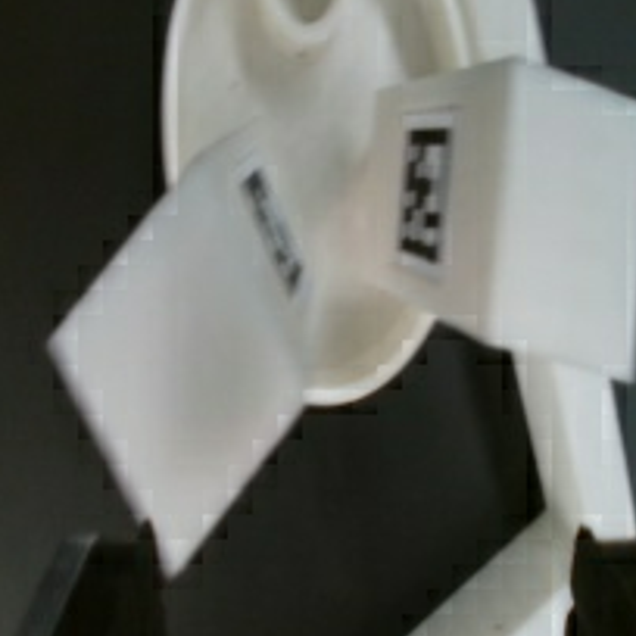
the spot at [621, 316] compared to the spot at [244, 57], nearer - The spot at [621, 316]
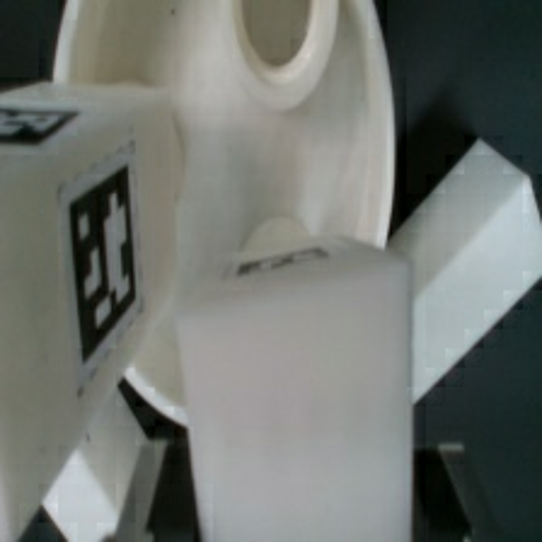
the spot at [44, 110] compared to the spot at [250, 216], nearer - The spot at [44, 110]
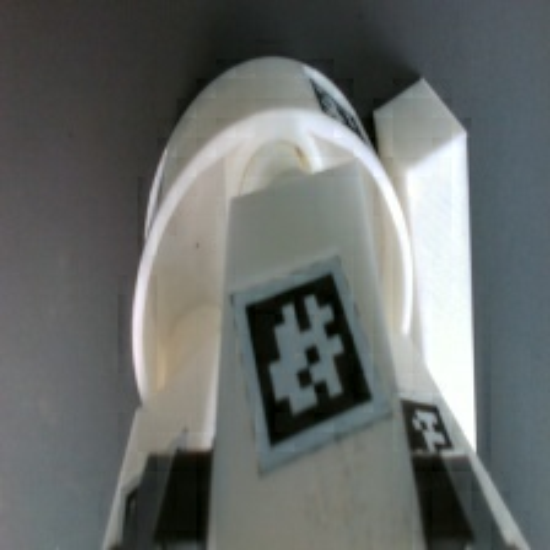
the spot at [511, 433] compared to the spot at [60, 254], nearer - The spot at [60, 254]
